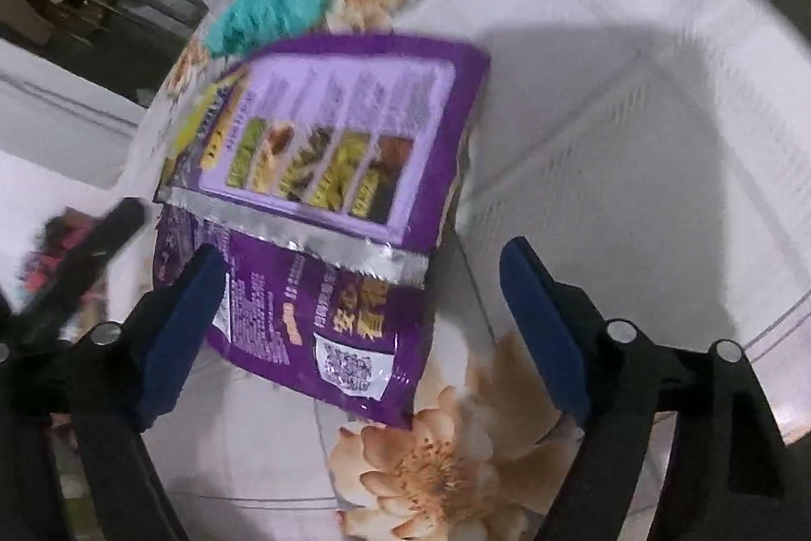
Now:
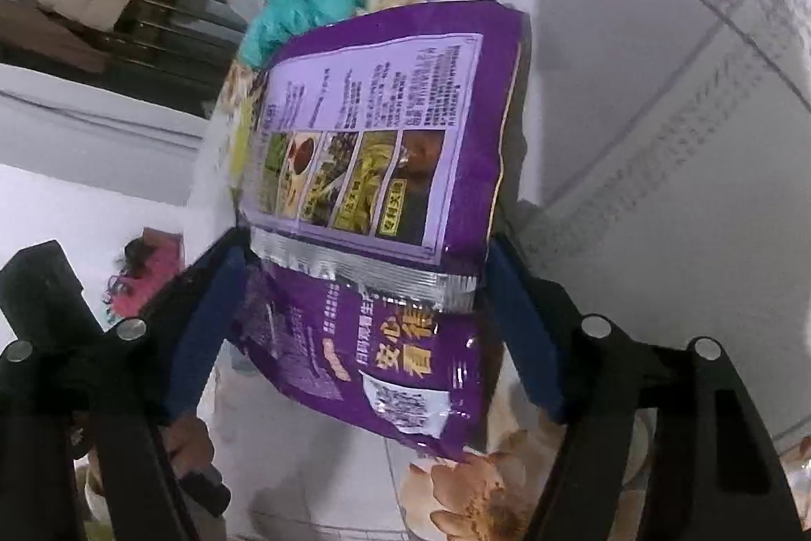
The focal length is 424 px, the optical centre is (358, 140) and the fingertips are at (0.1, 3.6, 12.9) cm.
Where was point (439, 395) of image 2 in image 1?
[386, 358]
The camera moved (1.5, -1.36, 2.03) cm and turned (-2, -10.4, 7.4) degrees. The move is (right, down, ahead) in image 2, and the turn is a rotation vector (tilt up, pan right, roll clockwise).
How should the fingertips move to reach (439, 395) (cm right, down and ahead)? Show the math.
Same point in image 1: (386, 358)
Lens distortion: too large to triangulate
Estimated depth ≈ 10.9 cm
Right of the camera ≈ 2.4 cm
Down from the camera ≈ 7.7 cm
From the fingertips = (right, down, depth) − fingertips = (2.4, 7.7, 10.9) − (0.1, 3.6, 12.9) = (2.3, 4.1, -2.0) cm
Is that point where the fingertips would close? no
